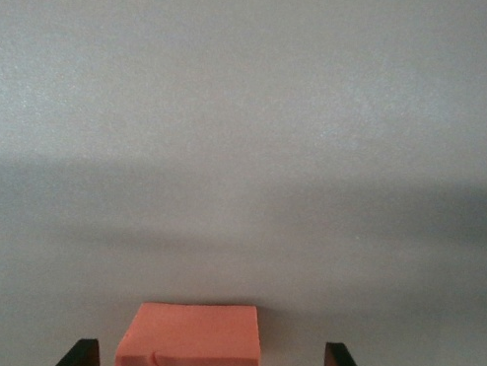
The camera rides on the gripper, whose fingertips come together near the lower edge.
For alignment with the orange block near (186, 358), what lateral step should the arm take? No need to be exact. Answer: 1 centimeter left
